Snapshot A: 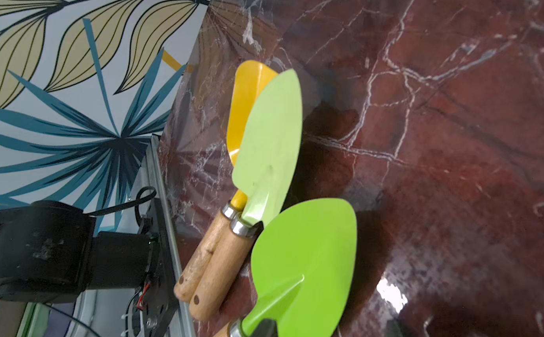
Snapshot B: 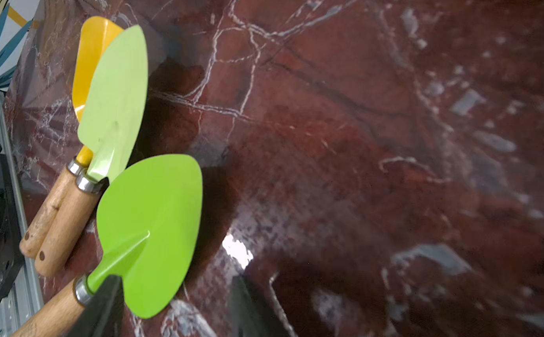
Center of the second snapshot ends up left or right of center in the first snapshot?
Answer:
Right.
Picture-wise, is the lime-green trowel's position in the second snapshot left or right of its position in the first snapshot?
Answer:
Left.
